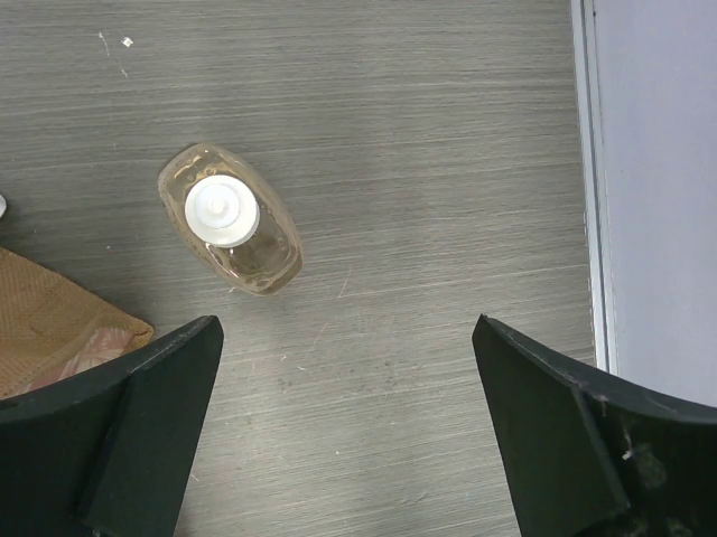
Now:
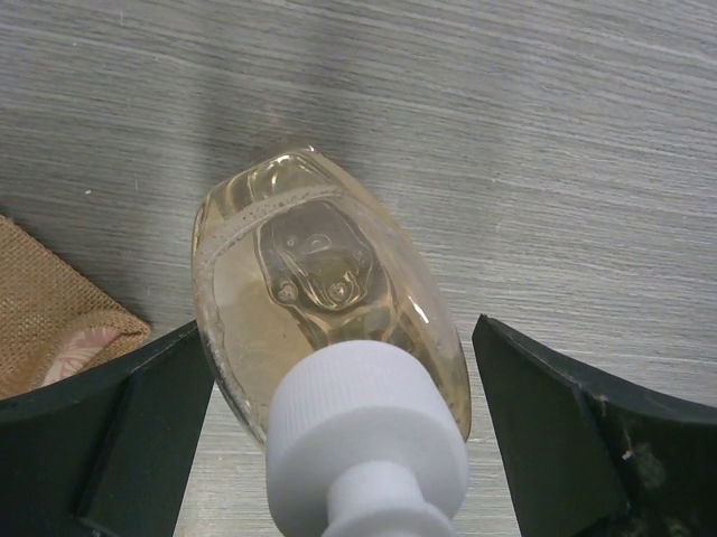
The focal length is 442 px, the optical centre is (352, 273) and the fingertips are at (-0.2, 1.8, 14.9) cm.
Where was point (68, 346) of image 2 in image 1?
[99, 347]
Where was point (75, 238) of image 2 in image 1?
[104, 278]
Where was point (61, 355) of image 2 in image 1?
[91, 355]
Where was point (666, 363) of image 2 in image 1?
[530, 274]
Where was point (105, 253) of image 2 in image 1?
[124, 283]
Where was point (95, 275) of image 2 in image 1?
[119, 300]
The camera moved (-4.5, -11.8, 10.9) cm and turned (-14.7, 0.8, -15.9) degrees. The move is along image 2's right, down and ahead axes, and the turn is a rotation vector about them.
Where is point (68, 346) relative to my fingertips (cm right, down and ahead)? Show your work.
Match in image 1: (99, 347)
Lens distortion: small
Corrected for the turn = (99, 347) rotated by (14.7, -0.8, 15.9) degrees = (93, 160)
Disparity in y = 160 - 346 = -186 px
Pixels from centre = 160 - 273 = -113 px
Depth = (focal length * move down - pixels from centre * move ahead) / disparity = (442 * (-11.8) - (-113) * 10.9) / (-186) = (-5215.6 - (-1231.7)) / (-186) = -3983.9 / (-186) = 21.4 cm
Right of the camera: about -13.9 cm
Down from the camera: about 3.6 cm
Offset = (right, down, depth) - fingertips = (-13.9, 3.6, 21.4) - (-0.2, 1.8, 14.9) = (-13.7, 1.8, 6.5) cm
Would closing now pinch that exact spot? no
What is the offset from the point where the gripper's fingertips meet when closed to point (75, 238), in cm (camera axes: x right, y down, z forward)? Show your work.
Match in image 1: (104, 278)
Lens distortion: small
Corrected for the turn = (104, 278) rotated by (14.7, -0.8, 15.9) degrees = (108, 89)
Disparity in y = 89 - 238 = -149 px
Pixels from centre = 89 - 273 = -184 px
Depth = (focal length * move down - pixels from centre * move ahead) / disparity = (442 * (-11.8) - (-184) * 10.9) / (-149) = (-5215.6 - (-2005.6)) / (-149) = -3210 / (-149) = 21.5 cm
Right of the camera = (x - centre x) * depth / focal length = (75 - 352) * 21.5 / 442 = -13.5 cm
Down from the camera = (y - centre y) * depth / focal length = (238 - 273) * 21.5 / 442 = -1.7 cm
Offset = (right, down, depth) - fingertips = (-13.5, -1.7, 21.5) - (-0.2, 1.8, 14.9) = (-13.3, -3.5, 6.6) cm
Would closing now pinch that exact spot? no
